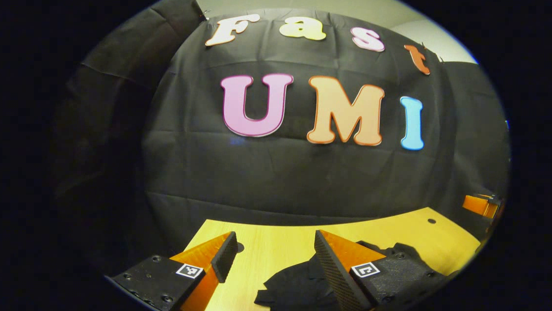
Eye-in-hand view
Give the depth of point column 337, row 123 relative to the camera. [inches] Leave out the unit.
20.6
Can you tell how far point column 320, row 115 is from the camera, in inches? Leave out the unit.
20.8
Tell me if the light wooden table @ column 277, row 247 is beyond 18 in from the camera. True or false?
False.
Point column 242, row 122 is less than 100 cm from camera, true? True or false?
True.
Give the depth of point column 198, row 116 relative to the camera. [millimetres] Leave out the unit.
590
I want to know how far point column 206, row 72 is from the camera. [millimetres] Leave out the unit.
573
